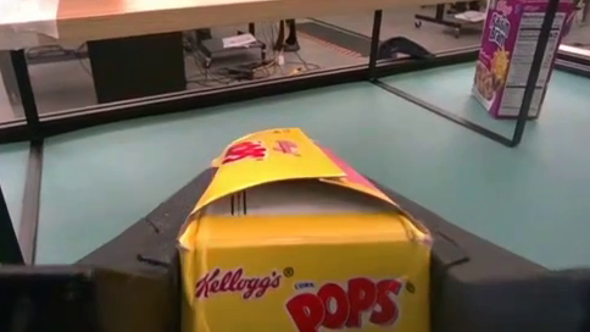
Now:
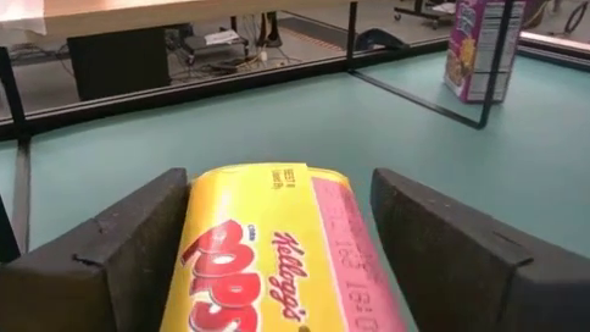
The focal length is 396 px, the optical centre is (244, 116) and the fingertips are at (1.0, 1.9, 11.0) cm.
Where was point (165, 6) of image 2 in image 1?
[184, 10]
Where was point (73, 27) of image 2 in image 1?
[87, 30]
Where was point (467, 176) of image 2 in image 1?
[500, 198]
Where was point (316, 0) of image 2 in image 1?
[343, 7]
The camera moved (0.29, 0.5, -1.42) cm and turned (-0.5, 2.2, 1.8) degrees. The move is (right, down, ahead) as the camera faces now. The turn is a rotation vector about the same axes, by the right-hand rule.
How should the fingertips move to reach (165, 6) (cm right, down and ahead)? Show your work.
Same point in image 1: (184, 10)
Lens distortion: small
With the camera's turn undone = (184, 10) rotated by (0.5, -2.2, -1.8) degrees = (165, 8)
Disparity in y = 8 - 6 = 2 px, too small to triangulate
Depth by eye ≈ 22.1 cm
Right of the camera = (x - centre x) * depth / focal length = (165 - 244) * 22.1 / 396 = -4.4 cm
Down from the camera = (y - centre y) * depth / focal length = (6 - 116) * 22.1 / 396 = -6.1 cm
From the fingertips = (right, down, depth) - fingertips = (-4.4, -6.1, 22.1) - (1.0, 1.9, 11.0) = (-5.4, -8.0, 11.1) cm
Between the fingers? no
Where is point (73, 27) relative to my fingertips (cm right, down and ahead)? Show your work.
Same point in image 1: (87, 30)
Lens distortion: small
With the camera's turn undone = (87, 30) rotated by (0.5, -2.2, -1.8) degrees = (66, 30)
Disparity in x = 66 - 73 = -7 px, too small to triangulate
Depth by eye ≈ 20.4 cm
Right of the camera = (x - centre x) * depth / focal length = (73 - 244) * 20.4 / 396 = -8.8 cm
Down from the camera = (y - centre y) * depth / focal length = (27 - 116) * 20.4 / 396 = -4.6 cm
From the fingertips = (right, down, depth) - fingertips = (-8.8, -4.6, 20.4) - (1.0, 1.9, 11.0) = (-9.8, -6.5, 9.4) cm
Between the fingers? no
